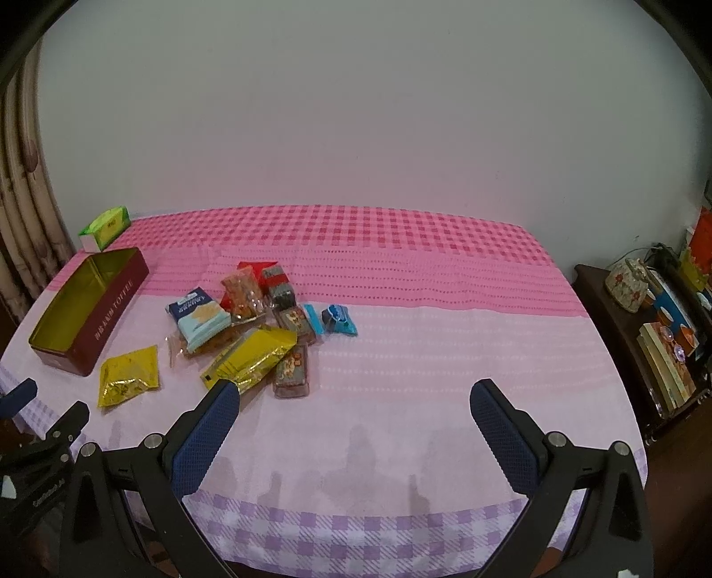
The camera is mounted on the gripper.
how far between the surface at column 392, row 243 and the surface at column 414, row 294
5.1 inches
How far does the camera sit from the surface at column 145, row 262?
14.7 inches
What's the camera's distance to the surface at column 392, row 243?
17.9 inches
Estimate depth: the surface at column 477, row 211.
21.7 inches
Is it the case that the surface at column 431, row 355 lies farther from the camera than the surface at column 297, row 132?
No
